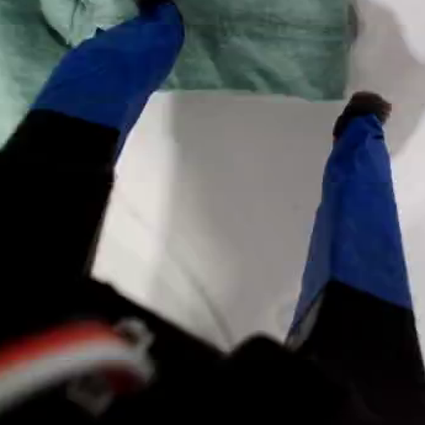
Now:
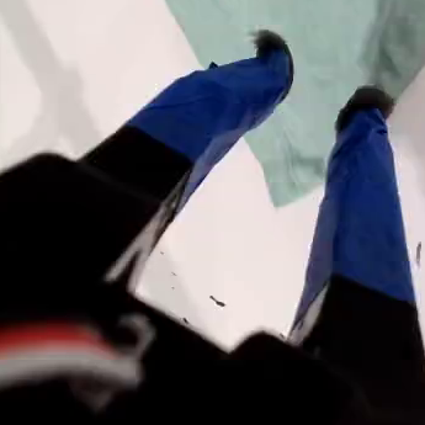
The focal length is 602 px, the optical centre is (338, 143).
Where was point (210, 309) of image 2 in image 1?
out of view
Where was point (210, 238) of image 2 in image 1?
out of view
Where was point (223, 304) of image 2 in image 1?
out of view
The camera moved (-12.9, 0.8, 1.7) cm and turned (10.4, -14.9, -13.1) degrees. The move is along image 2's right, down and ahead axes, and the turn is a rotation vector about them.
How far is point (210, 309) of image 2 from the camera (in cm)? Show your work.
Match in image 1: out of view, so can't triangulate
Depth by eye ≈ 35.6 cm
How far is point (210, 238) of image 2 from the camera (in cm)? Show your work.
Match in image 1: out of view, so can't triangulate
Depth by eye ≈ 34.6 cm
